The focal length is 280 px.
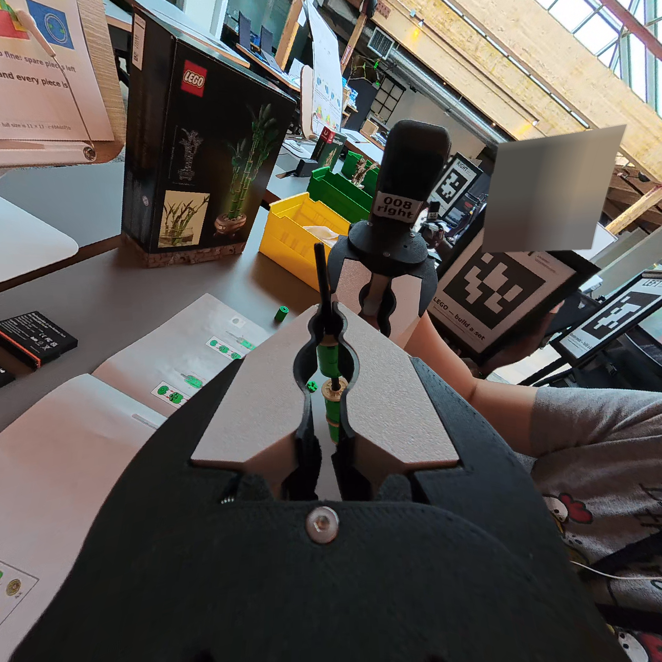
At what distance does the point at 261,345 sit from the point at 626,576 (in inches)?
17.08

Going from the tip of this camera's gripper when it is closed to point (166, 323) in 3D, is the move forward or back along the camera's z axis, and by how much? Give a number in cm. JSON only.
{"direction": "forward", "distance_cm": 20.2}

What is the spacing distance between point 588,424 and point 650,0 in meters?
7.660

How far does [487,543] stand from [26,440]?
315mm

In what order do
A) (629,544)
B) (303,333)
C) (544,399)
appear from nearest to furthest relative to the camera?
1. (303,333)
2. (629,544)
3. (544,399)

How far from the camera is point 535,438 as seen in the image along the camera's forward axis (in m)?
0.392

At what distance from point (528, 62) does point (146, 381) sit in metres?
6.898

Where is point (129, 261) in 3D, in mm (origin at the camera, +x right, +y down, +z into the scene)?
(-285, -97, 391)

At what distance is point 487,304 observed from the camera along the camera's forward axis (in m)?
0.668

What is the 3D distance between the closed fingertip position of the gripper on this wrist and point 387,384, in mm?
77

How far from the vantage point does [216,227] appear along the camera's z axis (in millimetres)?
443

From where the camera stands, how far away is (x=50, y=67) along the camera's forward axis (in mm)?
242

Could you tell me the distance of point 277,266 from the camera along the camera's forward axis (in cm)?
58.3

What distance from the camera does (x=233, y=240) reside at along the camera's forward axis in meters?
0.500

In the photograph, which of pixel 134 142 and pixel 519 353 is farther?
pixel 519 353

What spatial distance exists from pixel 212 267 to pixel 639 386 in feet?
6.276

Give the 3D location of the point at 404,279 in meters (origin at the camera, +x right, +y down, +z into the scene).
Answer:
(0.061, -0.042, 0.229)

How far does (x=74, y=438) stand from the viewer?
0.227 m

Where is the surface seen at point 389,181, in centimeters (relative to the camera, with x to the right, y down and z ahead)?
(4.7, -11.9, 22.2)

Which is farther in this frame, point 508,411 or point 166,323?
point 508,411

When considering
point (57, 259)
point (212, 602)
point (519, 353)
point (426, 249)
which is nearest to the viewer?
point (212, 602)

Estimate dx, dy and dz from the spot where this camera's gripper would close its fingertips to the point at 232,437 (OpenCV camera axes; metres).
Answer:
(-0.024, 0.041, -0.083)

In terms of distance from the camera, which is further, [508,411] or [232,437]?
[508,411]

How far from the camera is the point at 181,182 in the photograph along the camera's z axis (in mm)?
348

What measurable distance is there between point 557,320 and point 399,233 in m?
1.437

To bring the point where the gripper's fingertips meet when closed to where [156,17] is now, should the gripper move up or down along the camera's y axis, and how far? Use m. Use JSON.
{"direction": "up", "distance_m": 0.278}

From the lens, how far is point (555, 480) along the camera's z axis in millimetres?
363
